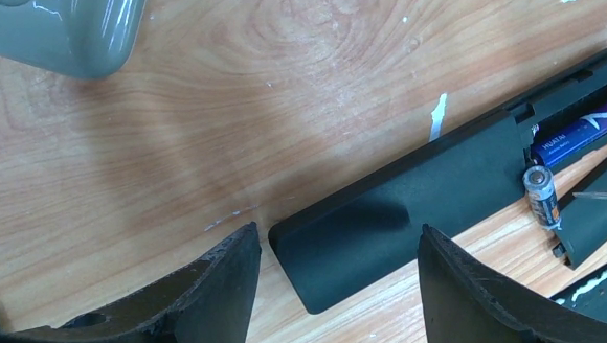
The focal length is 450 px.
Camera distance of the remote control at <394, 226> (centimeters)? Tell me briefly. The depth is 15.4 cm.
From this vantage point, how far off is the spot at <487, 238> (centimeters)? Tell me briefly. About 18.5 cm.
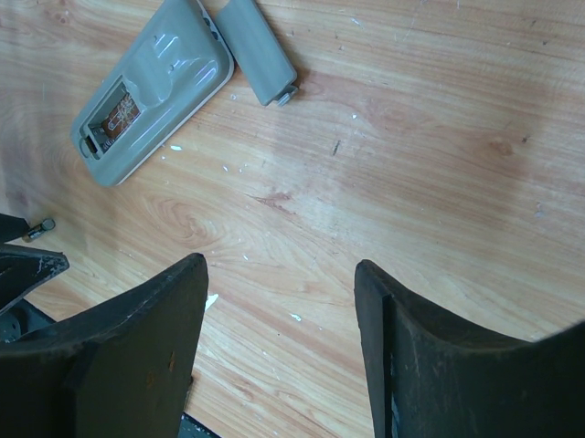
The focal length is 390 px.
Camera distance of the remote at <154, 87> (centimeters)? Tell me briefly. The depth is 20.6 cm.
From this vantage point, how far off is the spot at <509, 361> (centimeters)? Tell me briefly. About 4.3 cm.
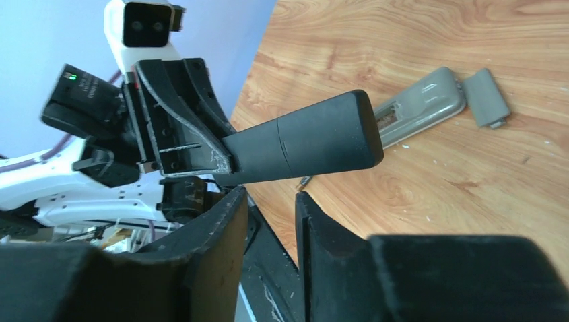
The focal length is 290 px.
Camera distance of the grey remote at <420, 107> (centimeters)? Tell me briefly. The depth is 27.9 cm.
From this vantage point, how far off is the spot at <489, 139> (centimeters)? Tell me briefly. About 24.3 cm.
